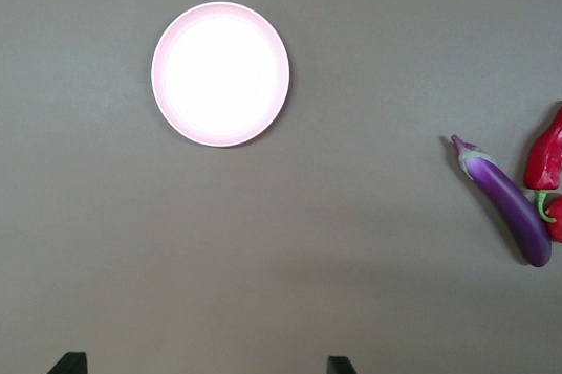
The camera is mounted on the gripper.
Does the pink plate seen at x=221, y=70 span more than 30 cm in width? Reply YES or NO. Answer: NO.
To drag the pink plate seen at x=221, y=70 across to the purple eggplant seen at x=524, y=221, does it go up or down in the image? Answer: down
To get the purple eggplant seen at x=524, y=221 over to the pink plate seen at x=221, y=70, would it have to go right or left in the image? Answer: left
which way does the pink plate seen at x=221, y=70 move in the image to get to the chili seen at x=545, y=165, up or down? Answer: down
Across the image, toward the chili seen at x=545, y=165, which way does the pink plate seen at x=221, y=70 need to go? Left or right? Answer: right
